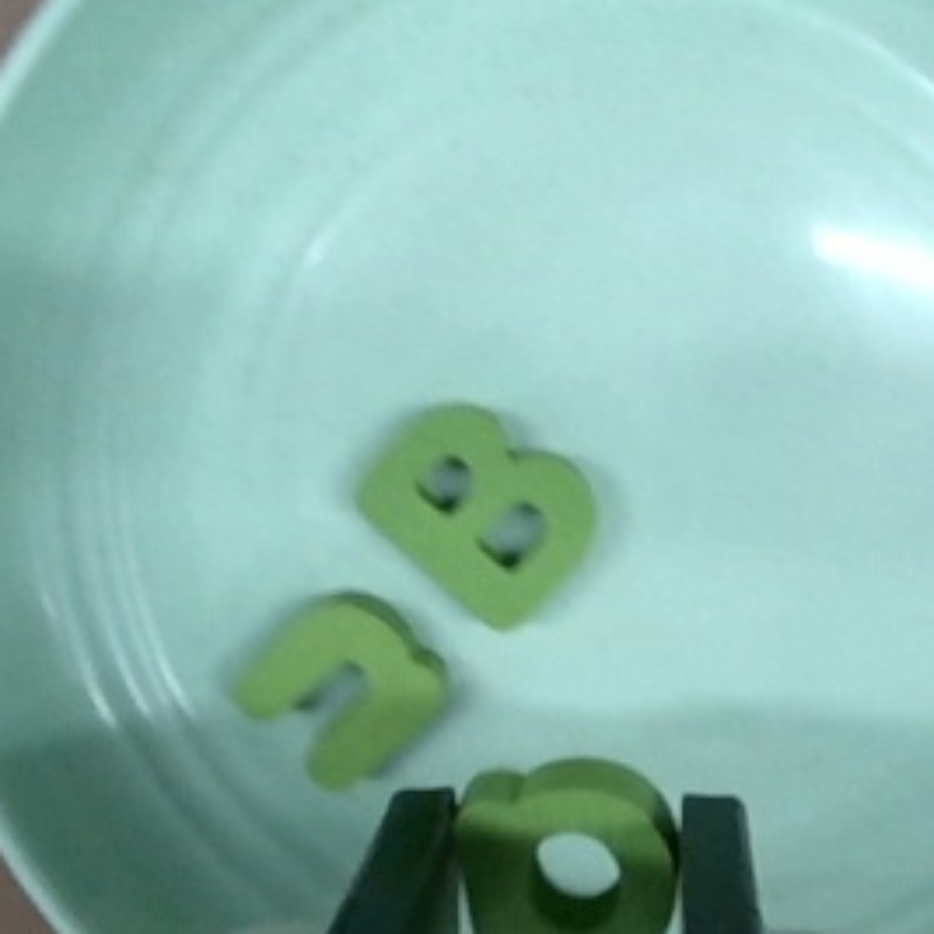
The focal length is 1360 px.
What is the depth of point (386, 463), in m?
0.187
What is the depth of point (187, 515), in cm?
19.1
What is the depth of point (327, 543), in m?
0.194
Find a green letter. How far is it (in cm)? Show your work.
Location: (487, 515)
Endpoints: (405, 436), (565, 576)
Span in the image = √((565 − 405)² + (576 − 436)²) = 213 px
Actual span ≈ 2.9 cm
Depth = focal length × actual span ÷ span in the image = 1360 × 2.9 ÷ 213 = 18.5 cm
